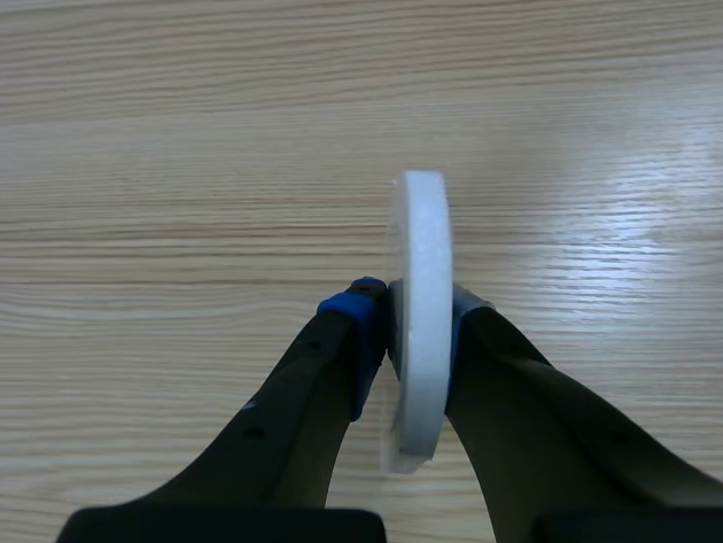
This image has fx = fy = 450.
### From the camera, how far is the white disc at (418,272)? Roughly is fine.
about 11 cm

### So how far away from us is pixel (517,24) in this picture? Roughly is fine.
about 22 cm

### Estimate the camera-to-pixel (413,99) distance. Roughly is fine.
about 21 cm

